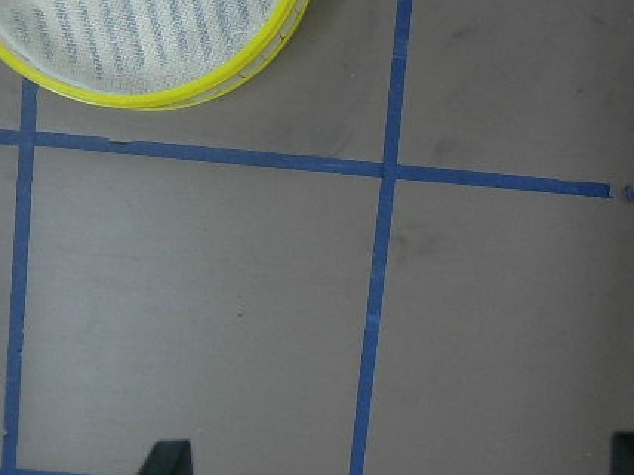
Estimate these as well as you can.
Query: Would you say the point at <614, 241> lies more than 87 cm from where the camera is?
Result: no
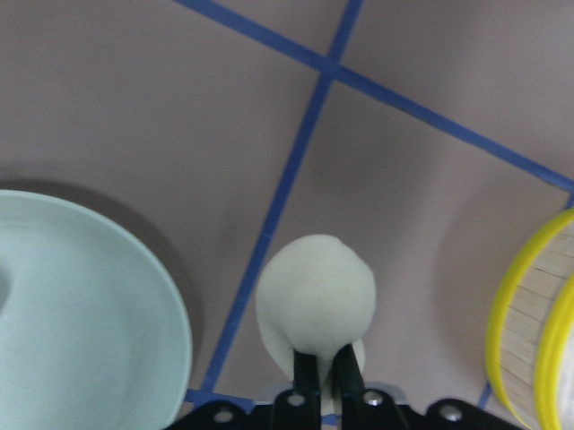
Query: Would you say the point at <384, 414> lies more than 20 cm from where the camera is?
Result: no
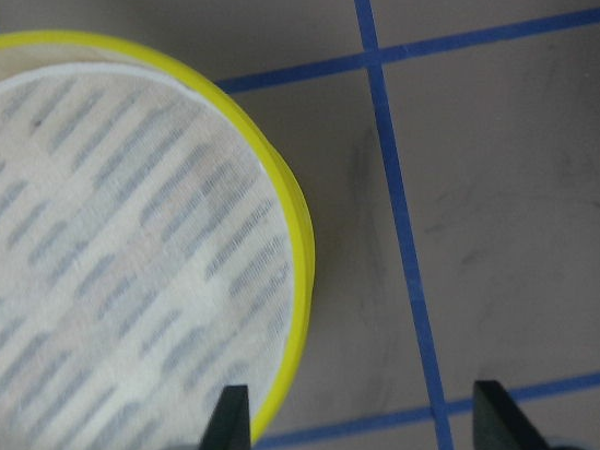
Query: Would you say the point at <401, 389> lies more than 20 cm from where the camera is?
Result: yes
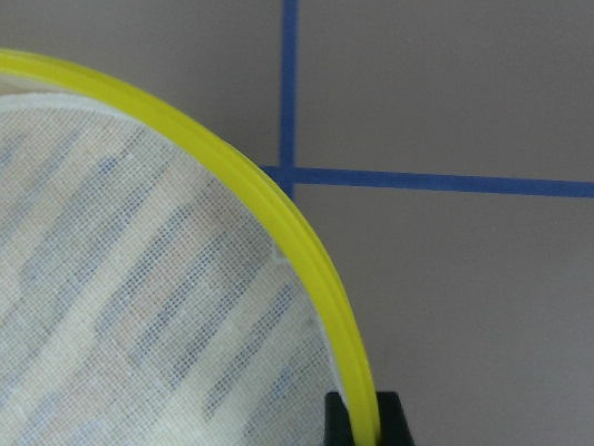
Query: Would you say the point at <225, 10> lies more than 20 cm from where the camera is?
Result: yes
